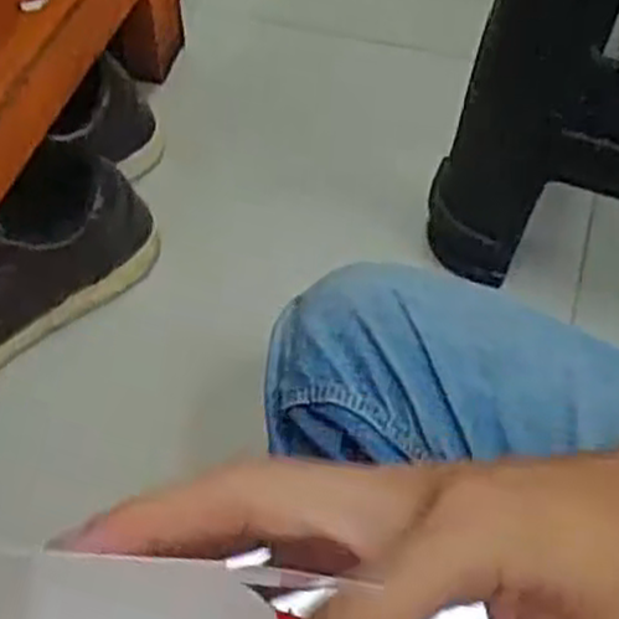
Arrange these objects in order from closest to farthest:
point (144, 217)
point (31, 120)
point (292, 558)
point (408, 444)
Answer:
point (292, 558) → point (408, 444) → point (31, 120) → point (144, 217)

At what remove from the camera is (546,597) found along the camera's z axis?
0.232m

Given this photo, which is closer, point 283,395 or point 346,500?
point 346,500

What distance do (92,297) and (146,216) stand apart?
0.068m

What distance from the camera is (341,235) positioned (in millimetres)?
689

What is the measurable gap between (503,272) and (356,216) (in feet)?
0.354

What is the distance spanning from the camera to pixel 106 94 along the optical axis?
2.247 ft

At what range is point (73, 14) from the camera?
2.078ft

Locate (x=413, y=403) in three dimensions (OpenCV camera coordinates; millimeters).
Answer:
(50, 45, 475)

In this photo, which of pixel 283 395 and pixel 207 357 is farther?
pixel 207 357

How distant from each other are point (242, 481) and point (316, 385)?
0.242 metres

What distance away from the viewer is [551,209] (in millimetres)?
613

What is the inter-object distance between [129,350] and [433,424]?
284 millimetres

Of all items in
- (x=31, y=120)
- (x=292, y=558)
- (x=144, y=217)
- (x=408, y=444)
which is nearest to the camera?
(x=292, y=558)

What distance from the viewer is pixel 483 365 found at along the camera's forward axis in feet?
1.578

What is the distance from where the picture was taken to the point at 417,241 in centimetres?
67.8

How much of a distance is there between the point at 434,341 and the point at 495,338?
31 millimetres

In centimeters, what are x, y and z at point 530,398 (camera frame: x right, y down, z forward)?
(10.6, 4.3, 47.5)

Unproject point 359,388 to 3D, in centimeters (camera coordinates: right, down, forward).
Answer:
(2.4, 3.9, 48.1)

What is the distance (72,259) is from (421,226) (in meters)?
0.240

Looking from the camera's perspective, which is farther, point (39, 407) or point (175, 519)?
point (39, 407)

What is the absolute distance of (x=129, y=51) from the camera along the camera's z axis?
73.4 cm

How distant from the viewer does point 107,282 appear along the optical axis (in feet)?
2.159
